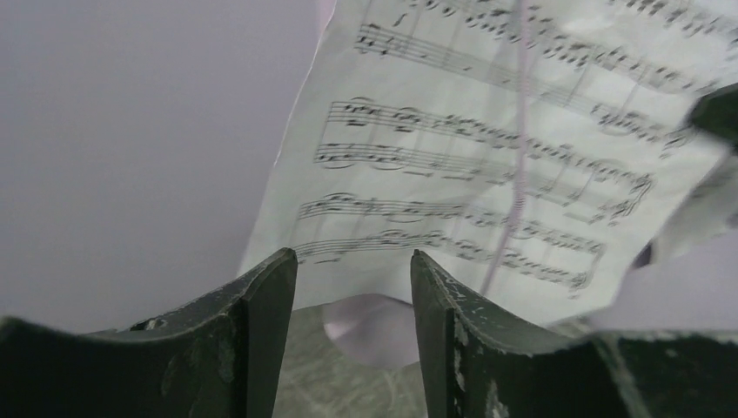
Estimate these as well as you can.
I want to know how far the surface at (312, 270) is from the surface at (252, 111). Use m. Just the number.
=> 0.420
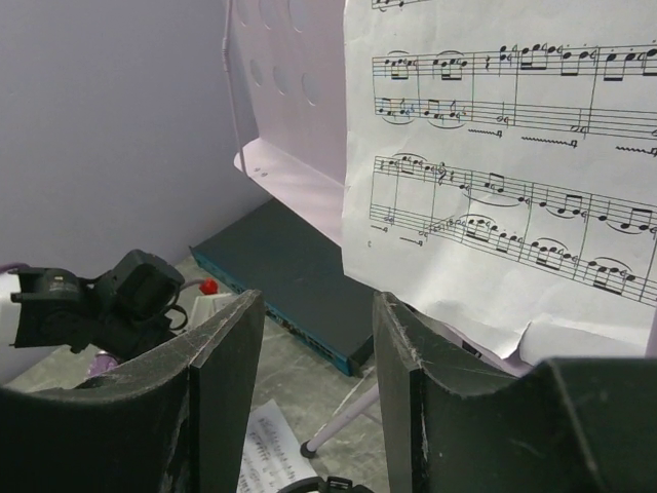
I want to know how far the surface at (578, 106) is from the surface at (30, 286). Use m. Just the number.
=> 0.497
